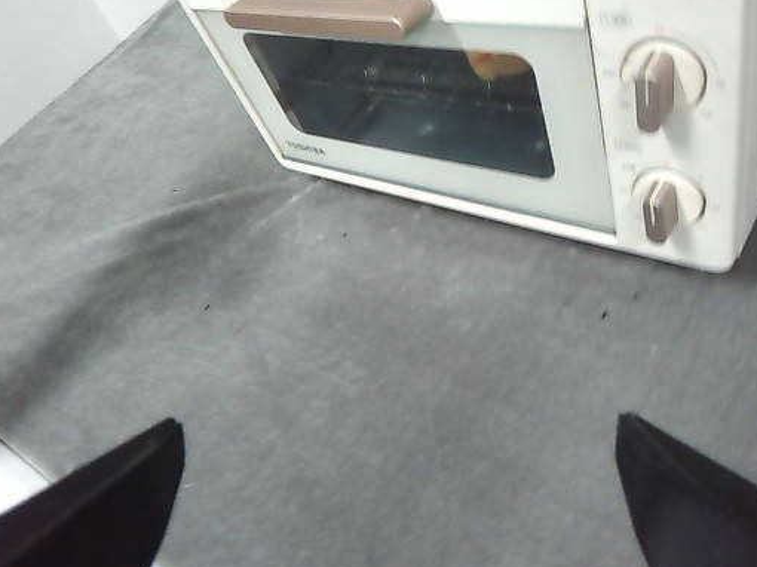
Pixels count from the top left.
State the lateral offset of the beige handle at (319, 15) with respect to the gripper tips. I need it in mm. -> 43 mm to the left
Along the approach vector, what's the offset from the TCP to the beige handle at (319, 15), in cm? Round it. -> Approximately 28 cm
